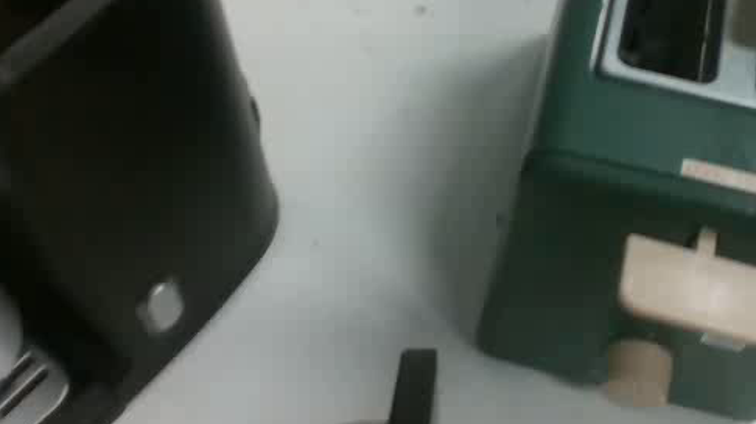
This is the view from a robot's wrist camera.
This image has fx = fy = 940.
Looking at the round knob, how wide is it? Approx. 0.025 m.
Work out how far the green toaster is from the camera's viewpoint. Approx. 0.297 m.
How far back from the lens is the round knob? Approx. 0.368 m.
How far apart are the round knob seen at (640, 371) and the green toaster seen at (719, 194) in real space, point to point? Approx. 0.100 m.
